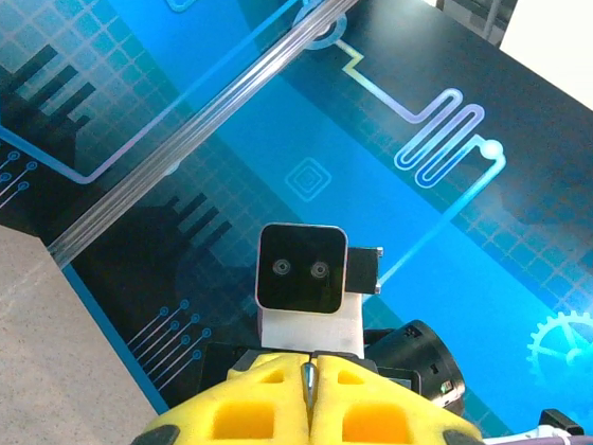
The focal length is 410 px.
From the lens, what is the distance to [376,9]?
0.91 metres

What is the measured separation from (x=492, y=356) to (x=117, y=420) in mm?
591

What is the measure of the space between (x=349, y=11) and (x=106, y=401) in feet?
2.94

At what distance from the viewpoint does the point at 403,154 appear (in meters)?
0.80

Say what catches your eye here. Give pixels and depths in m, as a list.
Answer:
- tiny metal key (308, 379): 0.079 m

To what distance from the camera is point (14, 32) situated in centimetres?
56.2

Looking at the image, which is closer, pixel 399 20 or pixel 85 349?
pixel 85 349

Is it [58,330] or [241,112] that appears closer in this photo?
[58,330]

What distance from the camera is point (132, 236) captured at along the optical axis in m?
0.87

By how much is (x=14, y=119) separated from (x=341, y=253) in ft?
2.16

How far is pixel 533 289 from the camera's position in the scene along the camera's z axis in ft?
2.24

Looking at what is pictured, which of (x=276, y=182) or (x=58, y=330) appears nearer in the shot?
(x=58, y=330)

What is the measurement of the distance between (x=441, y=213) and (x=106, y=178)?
66.3cm

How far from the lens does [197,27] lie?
2.463ft

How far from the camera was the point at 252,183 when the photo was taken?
850 mm

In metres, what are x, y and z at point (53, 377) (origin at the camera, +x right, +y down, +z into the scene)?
(-0.322, 0.206, 0.542)

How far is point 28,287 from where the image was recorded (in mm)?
660

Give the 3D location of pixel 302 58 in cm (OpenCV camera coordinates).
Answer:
(1.3, -35.9, 91.4)
